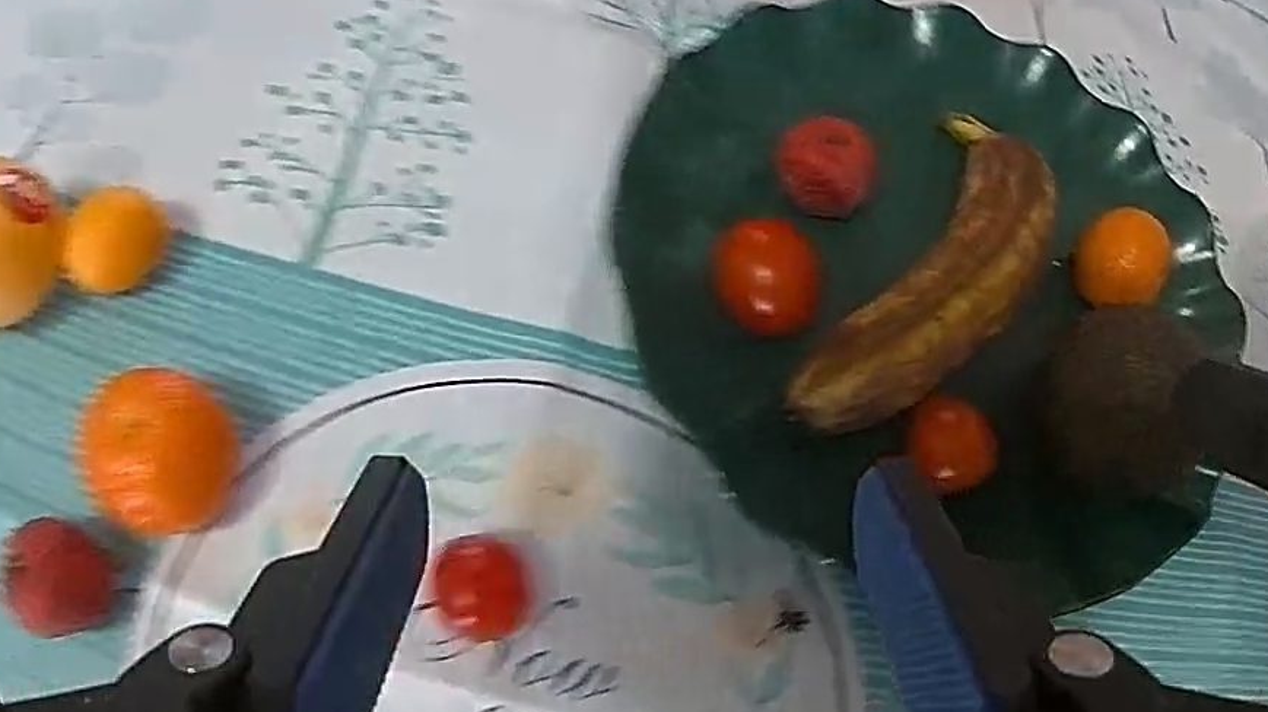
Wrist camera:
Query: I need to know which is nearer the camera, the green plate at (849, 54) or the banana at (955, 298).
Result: The banana
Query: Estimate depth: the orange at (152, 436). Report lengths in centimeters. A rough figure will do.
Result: 20 centimeters
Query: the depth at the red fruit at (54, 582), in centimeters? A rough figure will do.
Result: 19 centimeters
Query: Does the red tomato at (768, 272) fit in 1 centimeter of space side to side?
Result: Nope
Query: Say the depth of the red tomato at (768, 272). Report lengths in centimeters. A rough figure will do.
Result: 26 centimeters
